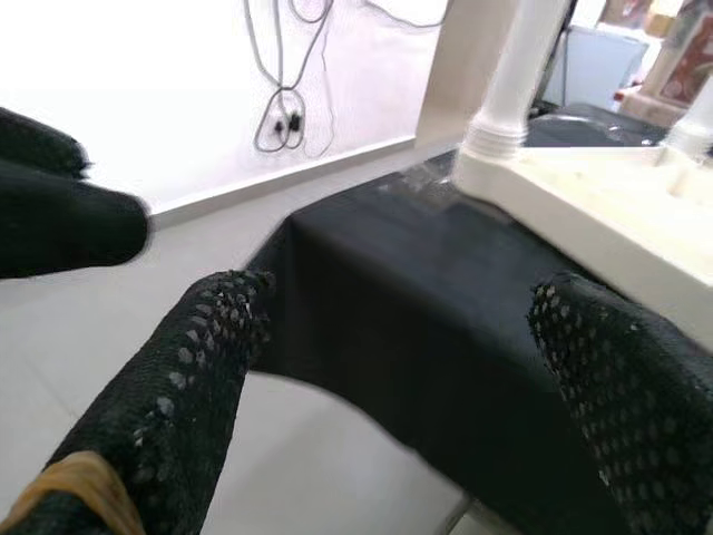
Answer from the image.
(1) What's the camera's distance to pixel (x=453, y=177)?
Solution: 17.0 in
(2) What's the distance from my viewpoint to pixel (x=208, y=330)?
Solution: 2.9 in
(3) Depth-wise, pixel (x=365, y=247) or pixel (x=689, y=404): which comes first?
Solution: pixel (x=689, y=404)
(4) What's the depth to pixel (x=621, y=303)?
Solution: 3.1 in
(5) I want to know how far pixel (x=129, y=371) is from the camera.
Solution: 2.5 in
